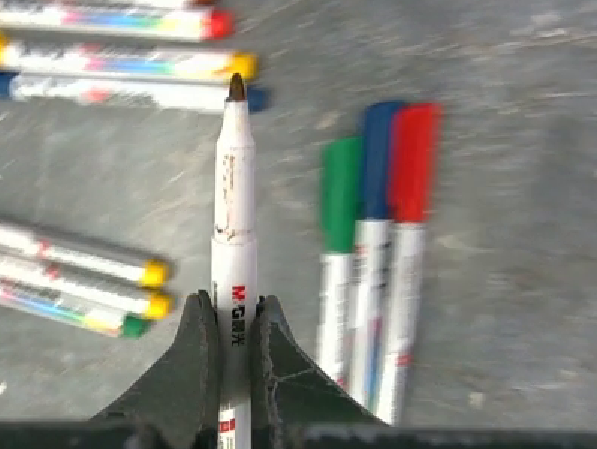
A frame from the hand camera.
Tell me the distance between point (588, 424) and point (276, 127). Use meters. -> 0.158 m.
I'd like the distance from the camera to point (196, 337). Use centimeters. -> 11.0 cm.
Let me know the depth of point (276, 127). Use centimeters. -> 22.1 cm.
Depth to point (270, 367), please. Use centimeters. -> 9.7 cm.
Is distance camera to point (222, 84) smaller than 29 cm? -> Yes.
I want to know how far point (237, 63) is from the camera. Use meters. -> 0.210 m.
